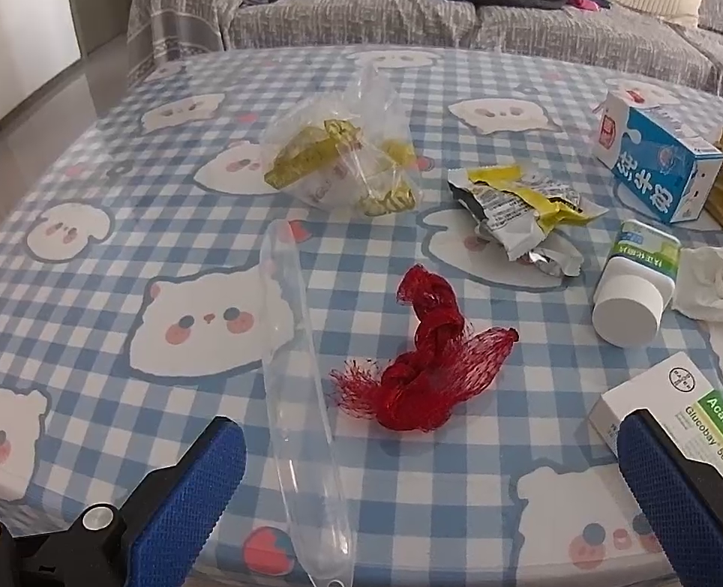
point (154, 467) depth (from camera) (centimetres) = 20
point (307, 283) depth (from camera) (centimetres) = 27
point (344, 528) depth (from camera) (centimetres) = 17
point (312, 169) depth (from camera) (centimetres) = 28
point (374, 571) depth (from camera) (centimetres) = 16
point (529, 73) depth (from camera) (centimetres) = 50
